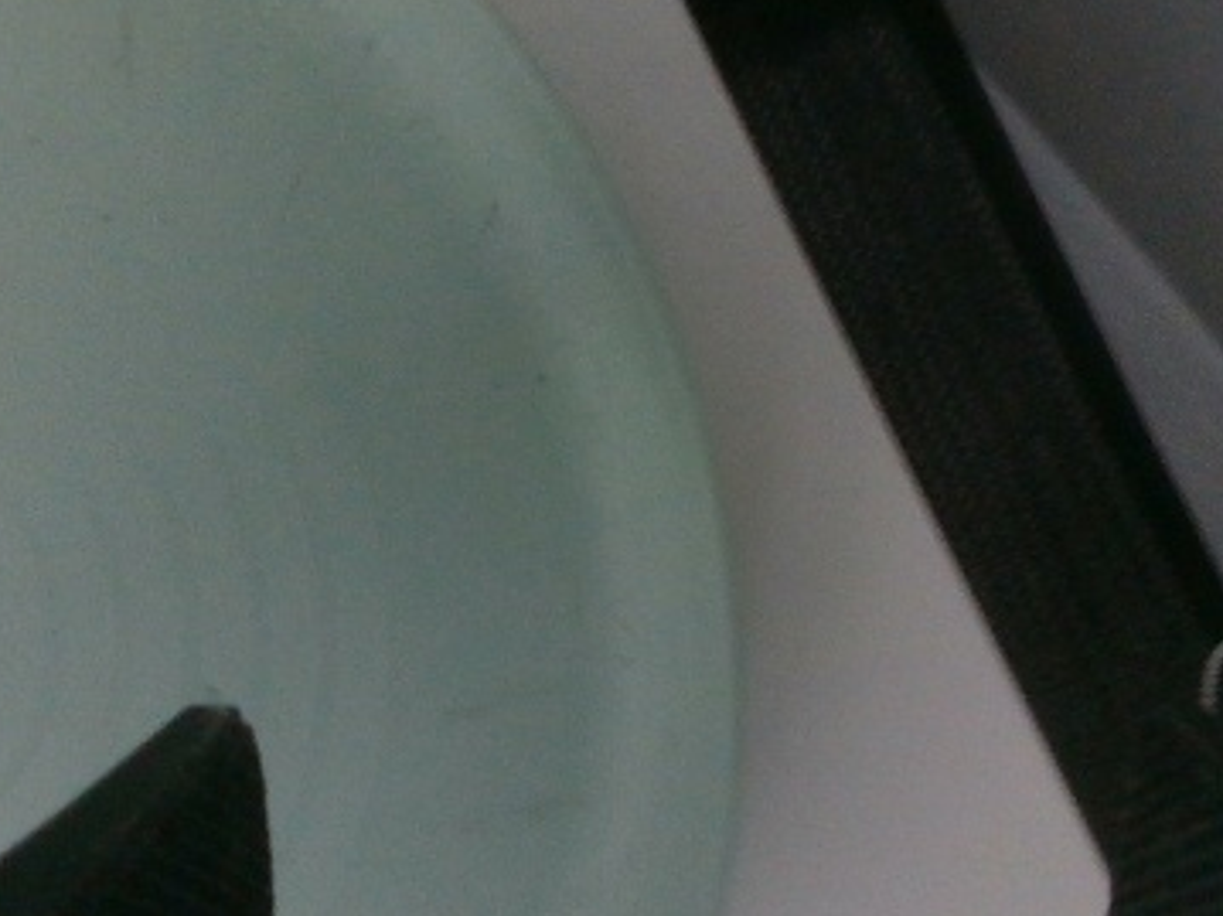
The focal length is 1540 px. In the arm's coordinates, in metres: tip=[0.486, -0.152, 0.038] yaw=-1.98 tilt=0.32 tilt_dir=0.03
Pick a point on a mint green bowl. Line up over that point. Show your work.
Mint green bowl: at (22, 355)
Spot straight below the gripper: (720, 704)
Gap right in the image ≈ -0.075 m
Gap up in the image ≈ 0.035 m
Image right, in the arm's axes = (cos(yaw), sin(yaw)) = (cos(-1.98), sin(-1.98)) = (-0.398, -0.917)
Image up, in the arm's axes = (-sin(yaw), cos(yaw)) = (0.917, -0.398)
Move = gap right * image right + gap up * image up = -0.075 * (-0.398, -0.917) + 0.035 * (0.917, -0.398) = (0.062, 0.055) m
Target = tip + move = (0.486, -0.152) + (0.062, 0.055) = (0.548, -0.097) m
Length of the move = sqrt(0.062^2 + 0.055^2) = 0.083 m
Lined up to begin with (within 0.02 m)? 0.083 >= 0.02, so no
